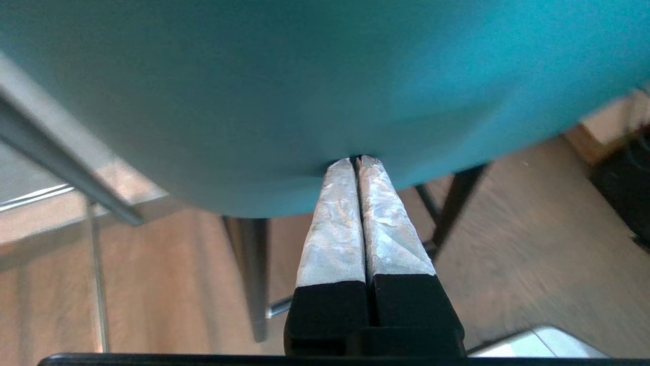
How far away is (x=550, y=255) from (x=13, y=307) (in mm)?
1142

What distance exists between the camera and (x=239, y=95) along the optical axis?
9.7 centimetres

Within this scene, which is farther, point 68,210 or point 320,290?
point 68,210

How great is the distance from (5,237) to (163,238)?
311 millimetres

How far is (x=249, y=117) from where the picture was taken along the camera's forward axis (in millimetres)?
106

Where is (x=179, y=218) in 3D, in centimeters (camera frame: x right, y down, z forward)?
(-33.5, 7.2, 74.3)

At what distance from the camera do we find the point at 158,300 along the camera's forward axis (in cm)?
66.0

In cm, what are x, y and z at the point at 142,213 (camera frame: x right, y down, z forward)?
(-42.0, 6.0, 74.3)

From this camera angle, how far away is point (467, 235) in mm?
784

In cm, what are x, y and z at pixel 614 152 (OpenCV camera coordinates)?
(69.7, -8.5, 78.9)

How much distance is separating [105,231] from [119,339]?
9.24 inches

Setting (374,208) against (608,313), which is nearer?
(374,208)

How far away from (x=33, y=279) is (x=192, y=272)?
30.8 cm

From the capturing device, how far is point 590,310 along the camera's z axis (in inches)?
28.23

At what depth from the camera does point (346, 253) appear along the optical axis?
8.8 cm

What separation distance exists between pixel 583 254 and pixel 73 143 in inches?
49.48

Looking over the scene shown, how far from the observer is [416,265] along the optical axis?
0.274ft

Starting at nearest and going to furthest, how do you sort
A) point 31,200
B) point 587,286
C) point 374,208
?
1. point 374,208
2. point 31,200
3. point 587,286

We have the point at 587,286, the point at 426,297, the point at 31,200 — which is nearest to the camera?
the point at 426,297

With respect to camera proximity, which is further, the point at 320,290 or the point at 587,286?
the point at 587,286

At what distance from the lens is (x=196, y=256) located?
2.321 ft

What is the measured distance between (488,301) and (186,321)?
63.2 centimetres

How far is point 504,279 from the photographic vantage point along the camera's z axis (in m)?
0.733
